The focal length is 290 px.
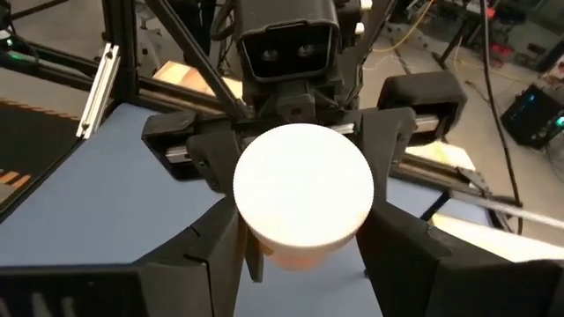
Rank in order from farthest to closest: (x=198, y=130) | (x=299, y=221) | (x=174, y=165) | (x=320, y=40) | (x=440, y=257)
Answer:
(x=174, y=165) → (x=198, y=130) → (x=320, y=40) → (x=299, y=221) → (x=440, y=257)

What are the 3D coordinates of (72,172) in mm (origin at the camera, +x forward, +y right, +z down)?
(391, -284, 19)

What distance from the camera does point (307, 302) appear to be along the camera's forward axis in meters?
0.345

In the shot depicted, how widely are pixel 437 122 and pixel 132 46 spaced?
482mm

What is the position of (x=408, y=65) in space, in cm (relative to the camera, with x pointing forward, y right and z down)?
(341.0, 152.6, -110.2)

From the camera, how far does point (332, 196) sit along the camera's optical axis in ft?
0.289

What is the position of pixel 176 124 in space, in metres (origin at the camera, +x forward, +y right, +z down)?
(0.164, -0.059, -0.019)

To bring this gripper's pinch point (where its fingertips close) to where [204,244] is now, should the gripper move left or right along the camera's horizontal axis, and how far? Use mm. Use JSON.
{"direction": "left", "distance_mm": 28}

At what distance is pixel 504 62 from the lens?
385.1 centimetres

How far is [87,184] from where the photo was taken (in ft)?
1.258

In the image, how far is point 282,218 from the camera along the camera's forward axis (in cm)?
8.6

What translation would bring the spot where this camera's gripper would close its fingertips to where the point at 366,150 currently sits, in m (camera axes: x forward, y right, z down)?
(0.039, 0.034, -0.023)

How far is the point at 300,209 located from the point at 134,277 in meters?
0.058

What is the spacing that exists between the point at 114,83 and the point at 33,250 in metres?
0.302

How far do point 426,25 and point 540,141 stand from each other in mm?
2041

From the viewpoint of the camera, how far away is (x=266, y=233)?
0.276 ft

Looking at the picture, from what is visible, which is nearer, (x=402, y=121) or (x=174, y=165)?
(x=402, y=121)

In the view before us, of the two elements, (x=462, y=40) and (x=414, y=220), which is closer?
(x=414, y=220)

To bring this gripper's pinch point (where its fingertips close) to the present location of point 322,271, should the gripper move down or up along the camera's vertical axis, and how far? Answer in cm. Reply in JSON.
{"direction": "down", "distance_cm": 13.1}

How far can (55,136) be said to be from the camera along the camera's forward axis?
0.424m

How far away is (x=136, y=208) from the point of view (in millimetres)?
376

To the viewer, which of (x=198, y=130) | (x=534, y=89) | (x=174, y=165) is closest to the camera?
(x=198, y=130)

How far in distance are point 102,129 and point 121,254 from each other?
0.751 ft

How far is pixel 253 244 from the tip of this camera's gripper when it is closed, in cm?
4.0

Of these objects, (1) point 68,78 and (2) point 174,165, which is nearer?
(2) point 174,165

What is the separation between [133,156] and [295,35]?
384mm

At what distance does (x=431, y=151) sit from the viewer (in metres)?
0.663
